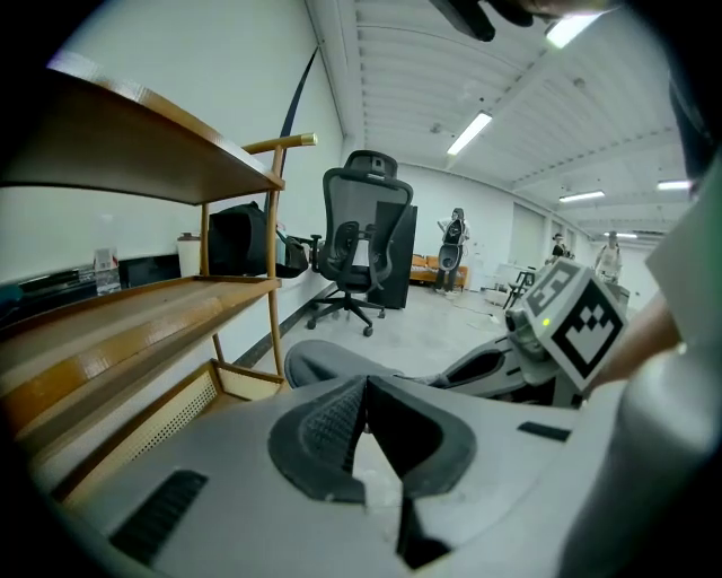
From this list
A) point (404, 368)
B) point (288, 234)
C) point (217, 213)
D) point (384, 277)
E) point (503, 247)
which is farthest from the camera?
point (503, 247)

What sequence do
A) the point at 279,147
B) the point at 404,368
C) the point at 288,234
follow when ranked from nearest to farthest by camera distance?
the point at 279,147, the point at 404,368, the point at 288,234

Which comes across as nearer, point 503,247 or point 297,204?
point 297,204

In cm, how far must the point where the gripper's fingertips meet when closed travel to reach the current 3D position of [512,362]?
13.2

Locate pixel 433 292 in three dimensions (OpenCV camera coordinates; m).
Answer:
(1.258, 0.052, 2.929)

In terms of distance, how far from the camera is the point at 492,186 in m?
3.43

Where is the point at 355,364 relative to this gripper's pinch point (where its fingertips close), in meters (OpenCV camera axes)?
(-0.019, 0.051, 0.117)

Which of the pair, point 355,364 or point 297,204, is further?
point 297,204

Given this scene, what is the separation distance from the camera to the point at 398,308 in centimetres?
182.1

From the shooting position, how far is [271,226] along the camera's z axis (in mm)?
344

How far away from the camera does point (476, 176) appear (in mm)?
3322

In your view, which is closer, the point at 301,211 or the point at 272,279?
the point at 272,279

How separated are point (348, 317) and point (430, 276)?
255.2 cm

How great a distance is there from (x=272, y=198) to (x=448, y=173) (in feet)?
15.40

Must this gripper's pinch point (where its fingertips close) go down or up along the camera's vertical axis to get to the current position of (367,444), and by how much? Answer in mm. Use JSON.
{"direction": "down", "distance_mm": 420}

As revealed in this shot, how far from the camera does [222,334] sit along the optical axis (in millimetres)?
494

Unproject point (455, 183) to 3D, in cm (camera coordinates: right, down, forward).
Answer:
(224.3, -263.1, 348.0)

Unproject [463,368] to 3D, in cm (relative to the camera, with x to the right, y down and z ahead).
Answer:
(11.4, 9.0, 16.8)

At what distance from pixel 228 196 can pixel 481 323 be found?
2.08 m

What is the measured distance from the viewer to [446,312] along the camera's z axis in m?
1.87

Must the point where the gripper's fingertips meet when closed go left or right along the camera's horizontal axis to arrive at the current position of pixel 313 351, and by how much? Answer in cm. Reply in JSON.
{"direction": "left", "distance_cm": 8.3}

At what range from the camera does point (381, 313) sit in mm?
1519

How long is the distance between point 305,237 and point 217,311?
5.406 feet

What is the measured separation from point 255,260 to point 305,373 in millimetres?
457

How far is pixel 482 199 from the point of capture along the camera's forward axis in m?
3.51

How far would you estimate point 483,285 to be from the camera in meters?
3.80

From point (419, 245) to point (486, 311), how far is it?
2203 millimetres
